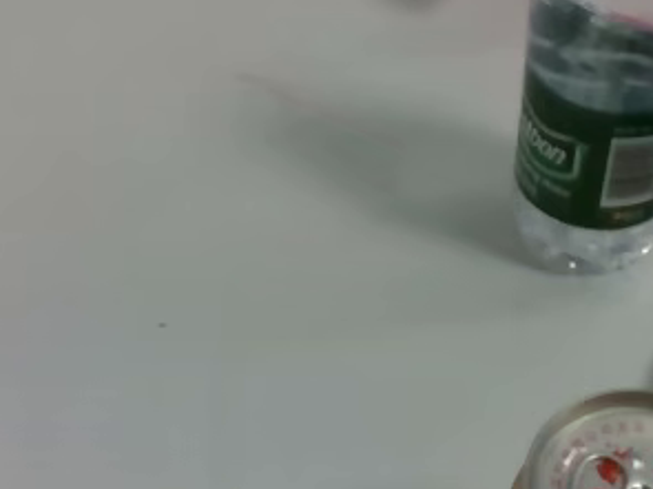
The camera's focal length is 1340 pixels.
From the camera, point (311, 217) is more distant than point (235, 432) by 75 mm.
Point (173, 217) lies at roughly 539 mm from the camera.
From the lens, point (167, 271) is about 519 mm away.
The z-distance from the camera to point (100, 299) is 510 mm.
